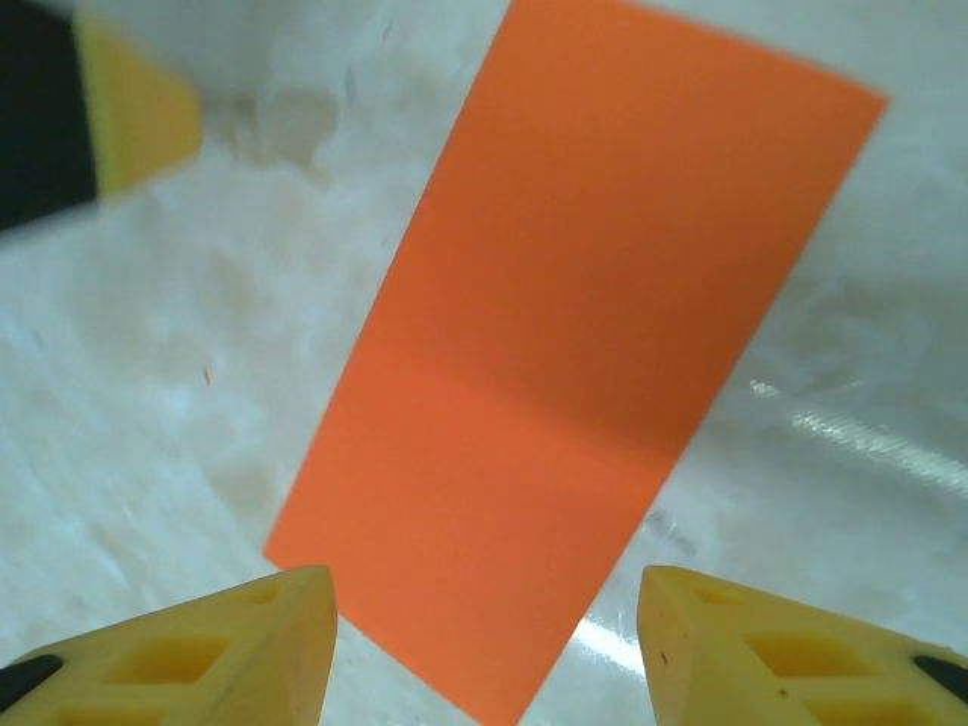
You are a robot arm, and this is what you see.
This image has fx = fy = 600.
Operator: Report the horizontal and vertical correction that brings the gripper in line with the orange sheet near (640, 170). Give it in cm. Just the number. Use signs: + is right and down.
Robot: +3.9, -5.3
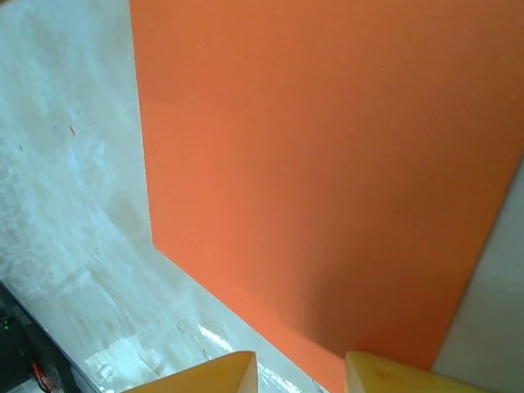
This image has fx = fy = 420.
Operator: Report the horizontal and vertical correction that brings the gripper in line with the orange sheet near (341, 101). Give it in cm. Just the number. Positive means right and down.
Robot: +0.6, -5.9
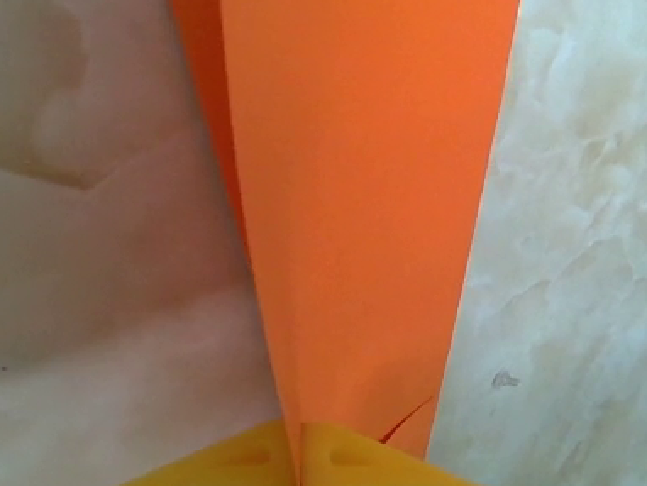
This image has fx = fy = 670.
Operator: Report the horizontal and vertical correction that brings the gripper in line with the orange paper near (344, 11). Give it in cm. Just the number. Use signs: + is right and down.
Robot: +0.7, -5.3
